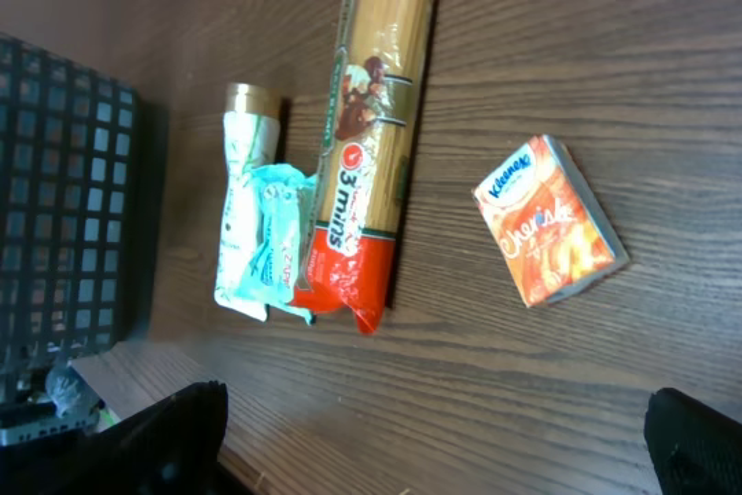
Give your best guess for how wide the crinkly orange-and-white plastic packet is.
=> Roughly 2.1 inches.
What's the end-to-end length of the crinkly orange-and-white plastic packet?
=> Roughly 3.1 inches.
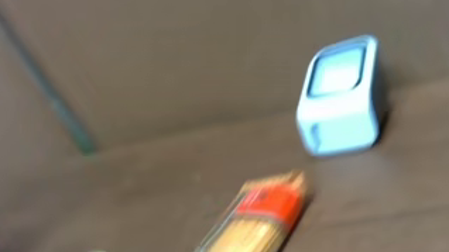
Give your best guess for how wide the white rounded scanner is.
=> Roughly 3.9 inches.
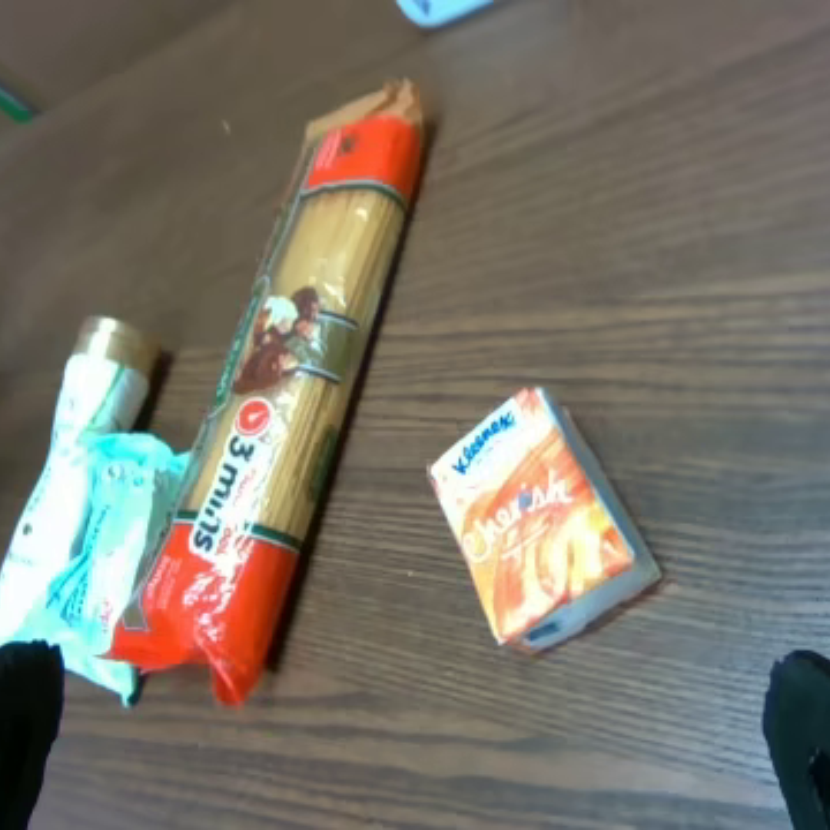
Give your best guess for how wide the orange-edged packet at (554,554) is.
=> Roughly 2.1 inches.
